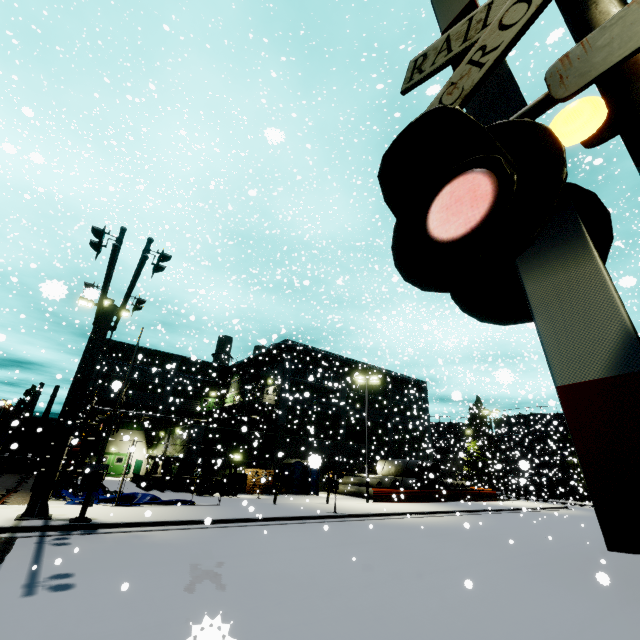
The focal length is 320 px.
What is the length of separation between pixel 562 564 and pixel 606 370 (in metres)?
15.5

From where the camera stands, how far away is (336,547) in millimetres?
11625

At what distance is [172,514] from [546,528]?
21602 millimetres

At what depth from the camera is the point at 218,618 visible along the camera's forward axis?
50.9 inches

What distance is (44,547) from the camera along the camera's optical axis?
30.8ft

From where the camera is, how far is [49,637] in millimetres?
4938

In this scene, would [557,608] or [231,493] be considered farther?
[231,493]

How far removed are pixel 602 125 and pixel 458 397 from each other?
12.9 feet

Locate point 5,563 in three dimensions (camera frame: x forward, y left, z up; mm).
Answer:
(7914, 7778, -6022)

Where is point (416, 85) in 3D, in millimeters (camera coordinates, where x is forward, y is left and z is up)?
(2180, -657, 1597)

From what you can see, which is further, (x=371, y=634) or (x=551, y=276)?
(x=371, y=634)

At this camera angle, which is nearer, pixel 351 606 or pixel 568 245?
pixel 568 245

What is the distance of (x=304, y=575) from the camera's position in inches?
333

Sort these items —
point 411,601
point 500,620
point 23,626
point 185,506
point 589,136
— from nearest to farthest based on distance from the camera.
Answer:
point 589,136, point 23,626, point 500,620, point 411,601, point 185,506

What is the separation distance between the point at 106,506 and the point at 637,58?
20.8 meters

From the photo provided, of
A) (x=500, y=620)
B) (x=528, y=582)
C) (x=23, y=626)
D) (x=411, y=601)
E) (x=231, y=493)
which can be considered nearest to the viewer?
(x=23, y=626)

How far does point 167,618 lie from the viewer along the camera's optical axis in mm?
5742

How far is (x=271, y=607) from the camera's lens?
6453mm

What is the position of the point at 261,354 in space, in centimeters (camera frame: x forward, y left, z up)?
(3631, 664, -391)

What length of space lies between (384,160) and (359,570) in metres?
11.1

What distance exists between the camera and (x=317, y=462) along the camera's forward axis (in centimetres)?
191

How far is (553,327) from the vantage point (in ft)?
3.78

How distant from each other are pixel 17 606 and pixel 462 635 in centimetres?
812
